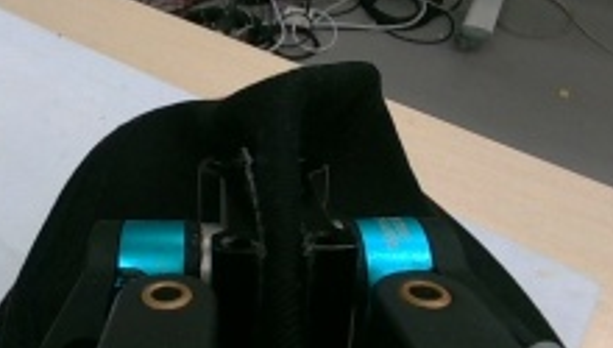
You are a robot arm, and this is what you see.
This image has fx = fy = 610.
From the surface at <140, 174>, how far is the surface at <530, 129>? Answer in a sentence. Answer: The distance is about 1.387 meters.
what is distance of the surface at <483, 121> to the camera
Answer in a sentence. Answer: That's 1.434 meters.
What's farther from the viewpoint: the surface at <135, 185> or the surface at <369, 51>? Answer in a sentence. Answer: The surface at <369, 51> is more distant.
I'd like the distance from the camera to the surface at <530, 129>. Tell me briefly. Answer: Depth: 1.427 meters.
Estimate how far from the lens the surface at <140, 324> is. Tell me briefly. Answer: Roughly 0.062 meters from the viewpoint.
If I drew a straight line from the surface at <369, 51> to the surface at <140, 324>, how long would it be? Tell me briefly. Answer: Looks like 1.556 meters.
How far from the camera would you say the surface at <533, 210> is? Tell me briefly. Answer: Maybe 0.387 meters.
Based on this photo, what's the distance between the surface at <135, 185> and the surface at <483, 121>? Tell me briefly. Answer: Roughly 1.365 meters.
